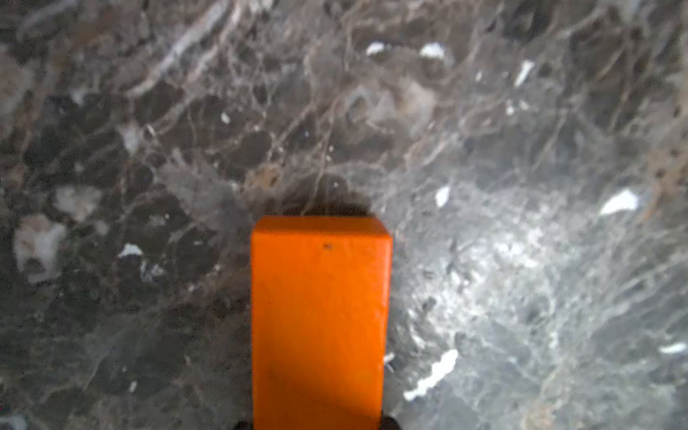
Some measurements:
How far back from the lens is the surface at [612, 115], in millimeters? 88
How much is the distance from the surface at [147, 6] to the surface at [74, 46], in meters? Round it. 0.02
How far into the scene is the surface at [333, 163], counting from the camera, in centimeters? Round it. 9
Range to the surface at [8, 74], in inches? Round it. 3
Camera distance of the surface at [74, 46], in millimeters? 76
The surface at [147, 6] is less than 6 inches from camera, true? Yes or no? yes
